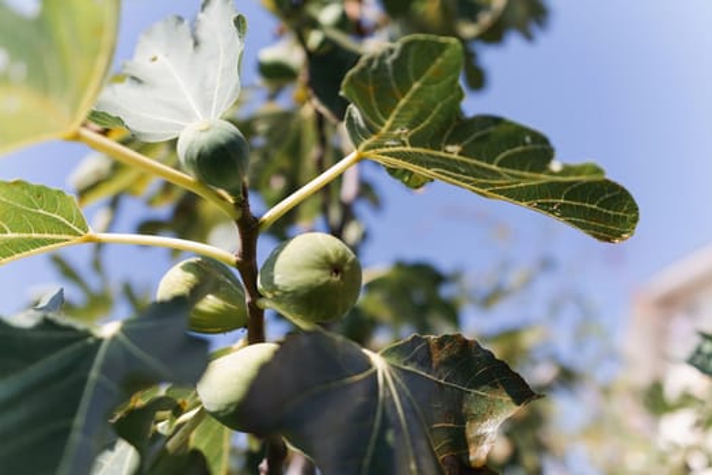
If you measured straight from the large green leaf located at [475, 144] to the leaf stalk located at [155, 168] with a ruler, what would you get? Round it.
13 centimeters
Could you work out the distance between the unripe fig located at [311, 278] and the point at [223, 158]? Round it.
6 centimeters
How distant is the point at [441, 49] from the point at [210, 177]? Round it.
11 centimeters
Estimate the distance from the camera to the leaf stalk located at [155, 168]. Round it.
48 centimeters
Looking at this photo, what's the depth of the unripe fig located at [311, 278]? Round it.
47 centimeters
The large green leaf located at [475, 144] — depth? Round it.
48 centimeters
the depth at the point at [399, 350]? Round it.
49 centimeters
